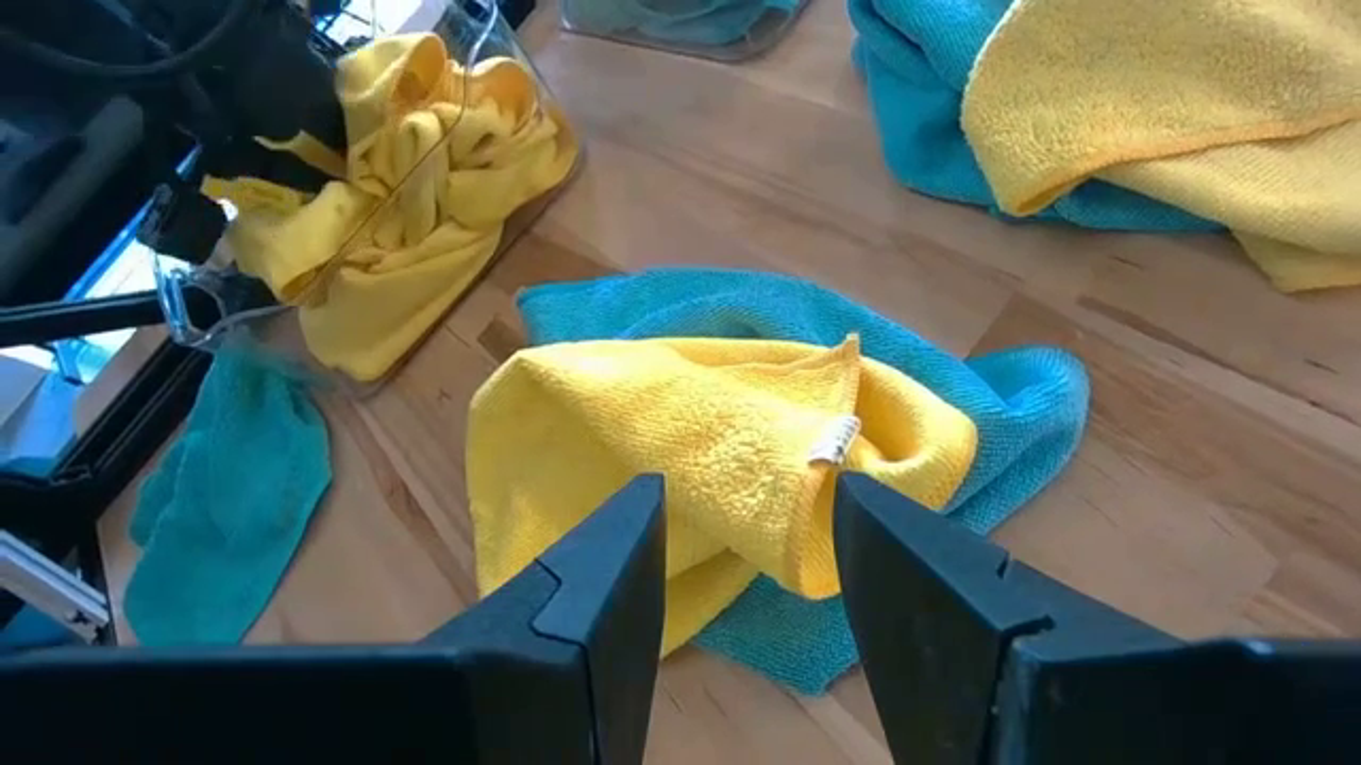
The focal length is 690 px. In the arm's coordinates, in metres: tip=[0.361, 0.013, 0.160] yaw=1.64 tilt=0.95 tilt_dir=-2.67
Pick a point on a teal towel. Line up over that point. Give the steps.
Teal towel: at (1017, 389)
Spot straight below the gripper: (955, 637)
Gap right in the image ≈ 0.038 m
Gap up in the image ≈ 0.076 m
Image right, in the arm's axes = (cos(yaw), sin(yaw)) = (cos(1.64), sin(1.64)) = (-0.069, 0.998)
Image up, in the arm's axes = (-sin(yaw), cos(yaw)) = (-0.998, -0.069)
Move = gap right × image right + gap up × image up = 0.038 × (-0.069, 0.998) + 0.076 × (-0.998, -0.069) = (-0.078, 0.033) m
New position = tip + move = (0.361, 0.013) + (-0.078, 0.033) = (0.283, 0.046) m
Length of the move = √((-0.078)² + 0.033²) = 0.085 m
Lined up already (within 0.02 m)? 0.085 ≥ 0.02, so no
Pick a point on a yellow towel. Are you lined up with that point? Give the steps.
Yellow towel: at (715, 413)
Spot straight below the gripper: (955, 637)
Gap right in the image ≈ -0.059 m
Gap up in the image ≈ 0.071 m
Image right, in the arm's axes = (cos(yaw), sin(yaw)) = (cos(1.64), sin(1.64)) = (-0.069, 0.998)
Image up, in the arm's axes = (-sin(yaw), cos(yaw)) = (-0.998, -0.069)
Move = gap right × image right + gap up × image up = -0.059 × (-0.069, 0.998) + 0.071 × (-0.998, -0.069) = (-0.067, -0.064) m
New position = tip + move = (0.361, 0.013) + (-0.067, -0.064) = (0.294, -0.051) m
Length of the move = √((-0.067)² + (-0.064)²) = 0.093 m
Lined up (within 0.02 m)? 0.093 ≥ 0.02, so no
